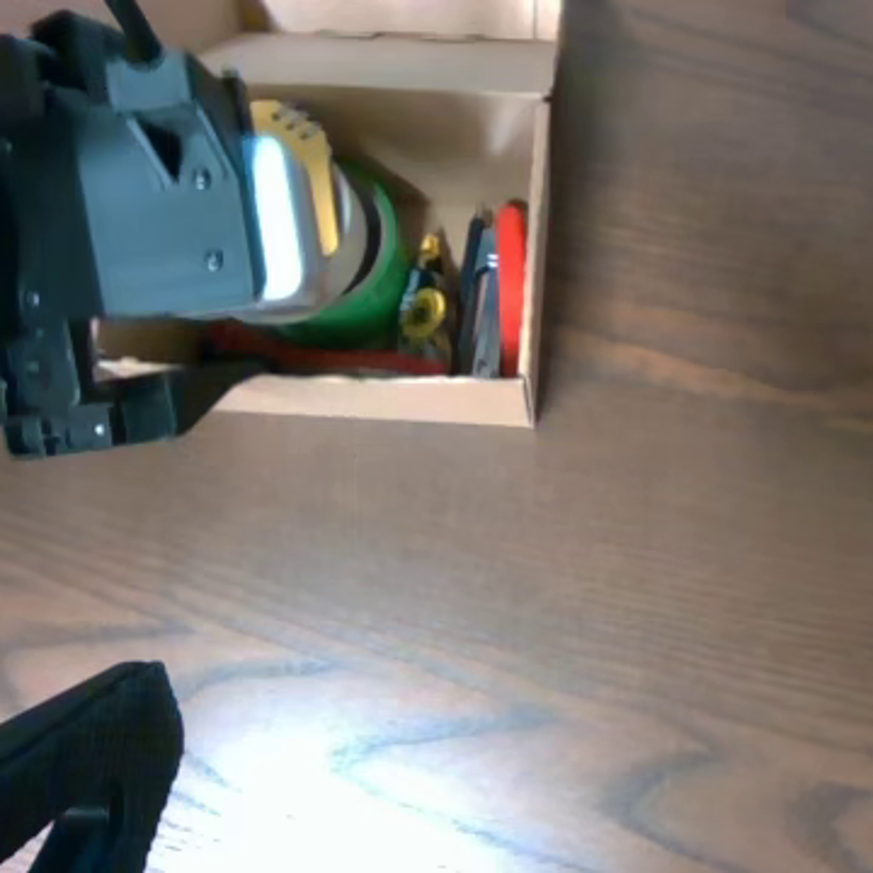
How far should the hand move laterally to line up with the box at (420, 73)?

64 mm to the left

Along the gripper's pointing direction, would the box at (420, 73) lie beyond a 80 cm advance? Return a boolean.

false

